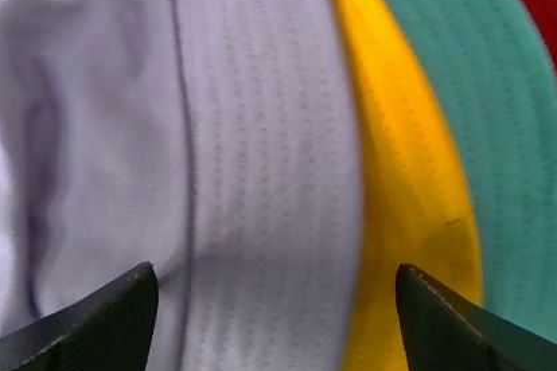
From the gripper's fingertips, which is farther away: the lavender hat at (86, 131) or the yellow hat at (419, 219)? The lavender hat
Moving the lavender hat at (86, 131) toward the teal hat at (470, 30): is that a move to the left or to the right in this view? Right
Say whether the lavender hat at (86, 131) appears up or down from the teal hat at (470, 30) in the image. Down
